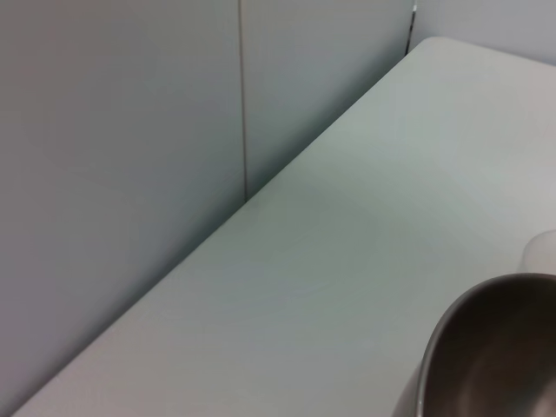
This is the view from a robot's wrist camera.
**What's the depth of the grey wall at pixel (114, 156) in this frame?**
0.323 m

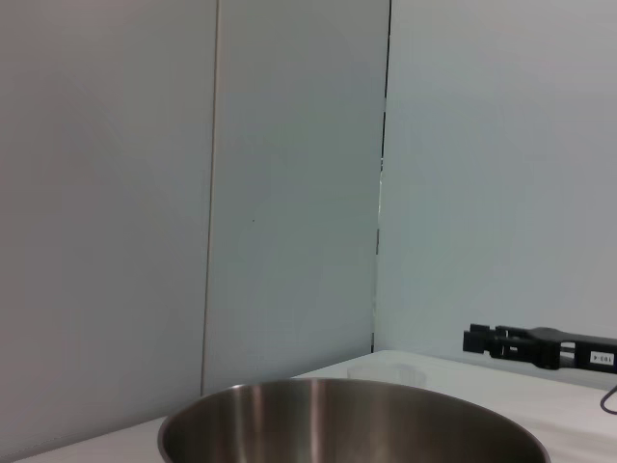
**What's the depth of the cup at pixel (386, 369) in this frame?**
0.803 m

